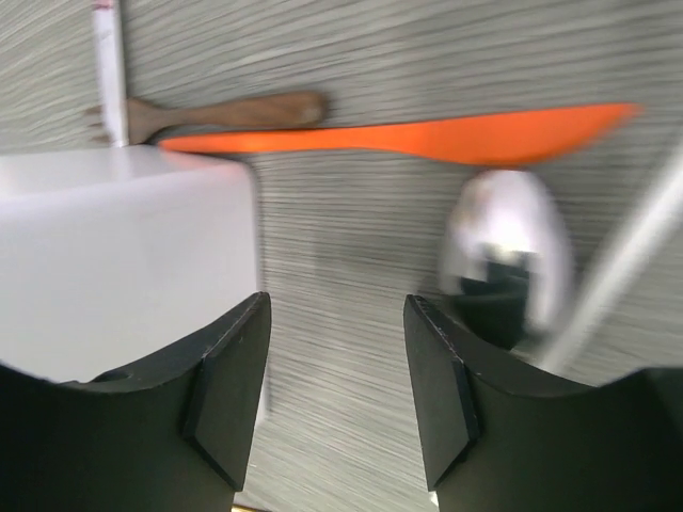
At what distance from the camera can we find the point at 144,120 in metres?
0.209

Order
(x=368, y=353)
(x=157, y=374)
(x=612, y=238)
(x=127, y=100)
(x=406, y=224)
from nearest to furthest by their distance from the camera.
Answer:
(x=157, y=374), (x=612, y=238), (x=406, y=224), (x=368, y=353), (x=127, y=100)

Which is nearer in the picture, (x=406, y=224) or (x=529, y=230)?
(x=529, y=230)

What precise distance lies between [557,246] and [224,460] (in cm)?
10.2

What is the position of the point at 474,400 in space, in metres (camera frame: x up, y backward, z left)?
(-0.026, -0.074, -0.023)

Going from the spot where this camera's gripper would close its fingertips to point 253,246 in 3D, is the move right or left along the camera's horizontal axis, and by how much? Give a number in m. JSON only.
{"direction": "left", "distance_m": 0.037}

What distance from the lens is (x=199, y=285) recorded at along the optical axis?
0.533 ft

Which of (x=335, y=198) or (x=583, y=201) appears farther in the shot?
(x=335, y=198)

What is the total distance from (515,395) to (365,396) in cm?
12.9

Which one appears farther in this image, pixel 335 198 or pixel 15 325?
pixel 335 198

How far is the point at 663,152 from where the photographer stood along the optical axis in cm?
9.7

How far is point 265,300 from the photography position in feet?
0.476

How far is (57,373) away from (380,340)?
0.355 ft

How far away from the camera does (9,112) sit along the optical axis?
1.016ft

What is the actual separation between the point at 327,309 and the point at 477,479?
0.109 m

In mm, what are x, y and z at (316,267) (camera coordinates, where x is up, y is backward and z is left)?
(-5, -173, 11)

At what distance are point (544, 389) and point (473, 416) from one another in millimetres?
14

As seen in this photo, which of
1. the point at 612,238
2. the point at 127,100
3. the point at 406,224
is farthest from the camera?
the point at 127,100

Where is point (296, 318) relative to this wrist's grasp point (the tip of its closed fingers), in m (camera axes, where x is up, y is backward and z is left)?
(-0.011, -0.041, 0.019)

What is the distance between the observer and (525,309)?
0.119m

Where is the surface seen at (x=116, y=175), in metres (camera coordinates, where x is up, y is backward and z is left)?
(0.027, -0.142, 0.077)

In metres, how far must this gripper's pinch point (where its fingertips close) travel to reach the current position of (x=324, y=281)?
0.025

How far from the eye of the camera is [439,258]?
139 millimetres

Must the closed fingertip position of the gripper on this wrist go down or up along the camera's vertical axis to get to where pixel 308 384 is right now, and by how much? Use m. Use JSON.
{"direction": "down", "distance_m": 0.044}

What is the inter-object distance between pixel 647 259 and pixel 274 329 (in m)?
0.151

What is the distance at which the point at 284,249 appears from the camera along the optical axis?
0.595 feet

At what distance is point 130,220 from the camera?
133mm
